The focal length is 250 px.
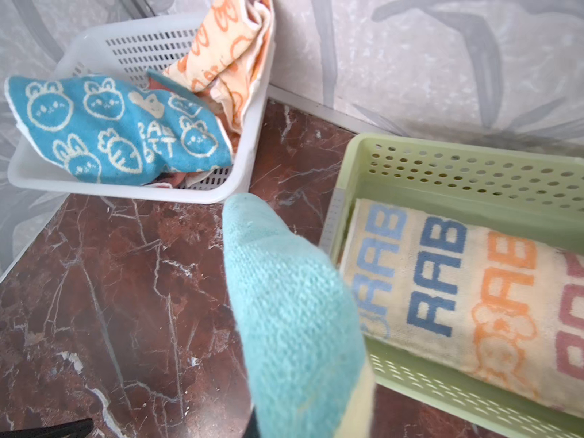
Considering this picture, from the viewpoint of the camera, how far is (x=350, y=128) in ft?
1.234

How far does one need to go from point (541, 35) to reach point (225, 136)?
325 mm

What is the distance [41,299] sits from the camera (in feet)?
1.265

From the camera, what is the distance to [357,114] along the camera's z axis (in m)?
0.379

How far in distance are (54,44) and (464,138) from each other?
2.078ft

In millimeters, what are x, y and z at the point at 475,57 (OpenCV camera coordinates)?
(172, -142, 237)

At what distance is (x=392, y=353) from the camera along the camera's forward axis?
262mm

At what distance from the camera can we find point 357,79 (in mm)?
331

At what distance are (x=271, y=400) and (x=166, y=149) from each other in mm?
324

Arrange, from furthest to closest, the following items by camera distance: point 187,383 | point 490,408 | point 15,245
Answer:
point 15,245 > point 187,383 > point 490,408

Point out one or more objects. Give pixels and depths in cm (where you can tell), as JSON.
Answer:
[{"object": "green basket", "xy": [477, 162], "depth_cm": 24.5}, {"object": "teal towel", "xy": [295, 315]}]

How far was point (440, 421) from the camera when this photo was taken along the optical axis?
24.7 cm

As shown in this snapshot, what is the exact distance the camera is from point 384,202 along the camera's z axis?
0.317 m

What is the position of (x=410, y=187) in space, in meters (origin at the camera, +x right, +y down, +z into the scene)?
(0.148, -0.036, 0.312)

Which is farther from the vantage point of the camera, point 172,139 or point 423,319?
point 172,139

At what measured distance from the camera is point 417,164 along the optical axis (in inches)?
10.79

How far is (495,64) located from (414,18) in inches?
3.34

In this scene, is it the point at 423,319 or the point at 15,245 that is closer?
the point at 423,319
